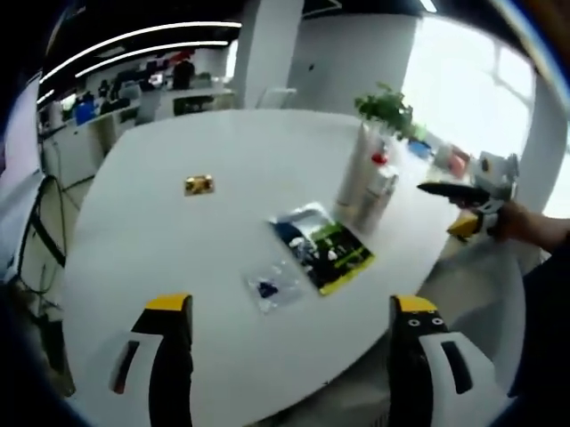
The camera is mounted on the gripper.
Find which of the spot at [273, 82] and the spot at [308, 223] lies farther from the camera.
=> spot at [273, 82]
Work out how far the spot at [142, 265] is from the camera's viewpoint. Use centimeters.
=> 21.0
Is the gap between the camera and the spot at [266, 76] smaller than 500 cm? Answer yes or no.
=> yes
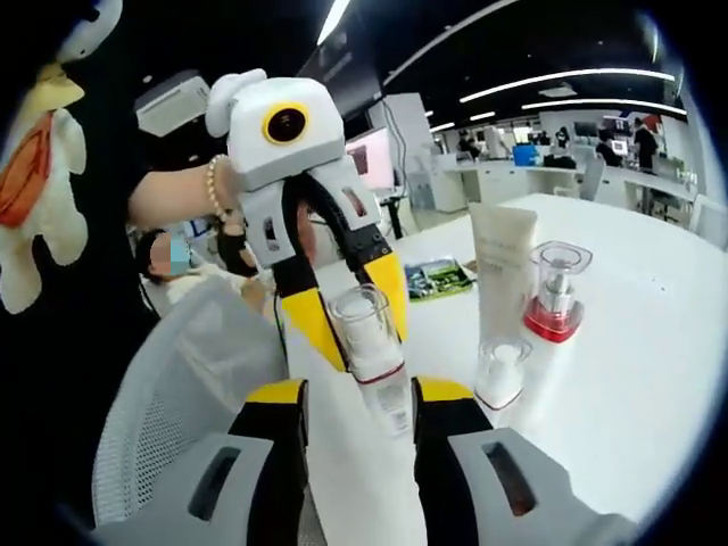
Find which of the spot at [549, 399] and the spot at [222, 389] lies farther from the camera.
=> spot at [222, 389]
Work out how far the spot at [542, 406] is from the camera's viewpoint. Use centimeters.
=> 13.5
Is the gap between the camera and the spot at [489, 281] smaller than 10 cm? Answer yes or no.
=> no
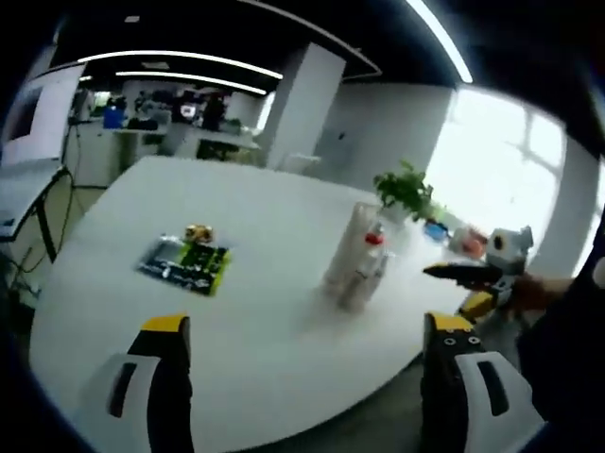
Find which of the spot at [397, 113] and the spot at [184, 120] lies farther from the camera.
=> spot at [184, 120]
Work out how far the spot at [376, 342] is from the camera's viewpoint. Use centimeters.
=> 28.7
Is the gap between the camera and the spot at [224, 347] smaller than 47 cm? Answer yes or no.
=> yes
